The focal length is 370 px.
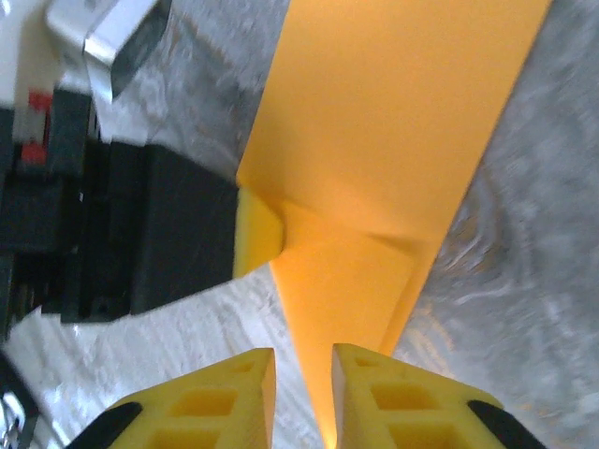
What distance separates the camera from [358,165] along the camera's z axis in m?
0.15

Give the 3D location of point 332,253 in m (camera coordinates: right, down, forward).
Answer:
(0.014, 0.013, 0.159)

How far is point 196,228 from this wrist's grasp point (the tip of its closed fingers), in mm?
62

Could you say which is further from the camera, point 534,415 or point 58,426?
point 58,426

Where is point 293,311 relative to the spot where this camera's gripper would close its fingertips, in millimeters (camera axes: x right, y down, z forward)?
(-4, 5, 78)

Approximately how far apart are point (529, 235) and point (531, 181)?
0.060 feet

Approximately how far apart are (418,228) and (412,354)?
0.168ft

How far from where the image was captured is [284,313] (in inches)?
6.88

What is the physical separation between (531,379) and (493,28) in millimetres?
122

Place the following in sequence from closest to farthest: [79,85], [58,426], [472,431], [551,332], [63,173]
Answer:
[472,431], [63,173], [551,332], [79,85], [58,426]

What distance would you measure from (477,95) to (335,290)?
9.3cm

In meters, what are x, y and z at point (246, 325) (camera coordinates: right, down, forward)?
(-0.028, 0.051, 0.187)

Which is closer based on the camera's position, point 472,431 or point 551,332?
point 472,431

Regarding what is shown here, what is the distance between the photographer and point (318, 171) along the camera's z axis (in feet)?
0.52

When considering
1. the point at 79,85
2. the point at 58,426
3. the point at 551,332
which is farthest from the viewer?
the point at 58,426

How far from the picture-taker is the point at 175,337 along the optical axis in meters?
0.21

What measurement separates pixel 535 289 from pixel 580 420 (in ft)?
0.15

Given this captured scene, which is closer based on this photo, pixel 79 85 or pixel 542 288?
pixel 542 288

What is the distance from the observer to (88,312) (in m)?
0.12

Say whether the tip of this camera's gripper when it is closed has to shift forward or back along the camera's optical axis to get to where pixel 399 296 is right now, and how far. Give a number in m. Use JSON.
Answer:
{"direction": "forward", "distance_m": 0.053}

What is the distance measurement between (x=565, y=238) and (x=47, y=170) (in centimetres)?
15.4

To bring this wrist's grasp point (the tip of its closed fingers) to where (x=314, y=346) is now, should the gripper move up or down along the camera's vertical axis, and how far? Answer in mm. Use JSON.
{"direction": "down", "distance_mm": 20}

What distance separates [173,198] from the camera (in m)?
0.12

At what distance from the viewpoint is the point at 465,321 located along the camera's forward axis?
5.32 inches

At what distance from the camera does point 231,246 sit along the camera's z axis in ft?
0.44

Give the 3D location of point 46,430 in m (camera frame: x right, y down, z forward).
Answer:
(-0.215, 0.174, 0.306)

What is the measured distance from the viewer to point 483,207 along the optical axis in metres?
0.13
